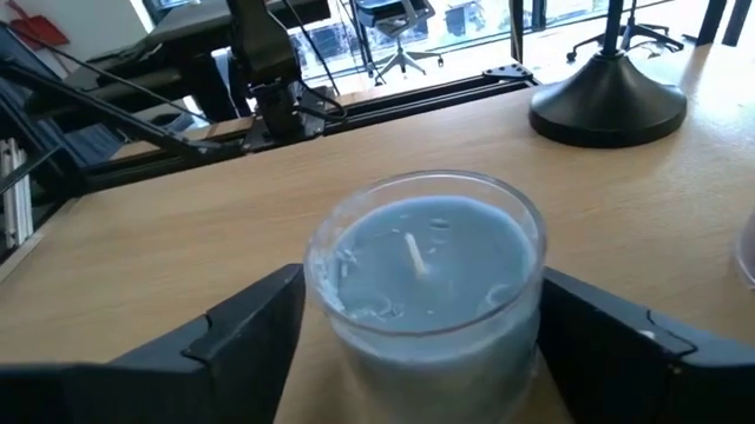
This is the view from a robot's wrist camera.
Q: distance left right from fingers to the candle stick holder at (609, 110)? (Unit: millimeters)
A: right 227 mm
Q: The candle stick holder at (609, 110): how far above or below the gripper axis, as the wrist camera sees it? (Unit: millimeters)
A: up 16 mm
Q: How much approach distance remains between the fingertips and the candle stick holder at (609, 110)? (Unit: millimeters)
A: 322 mm
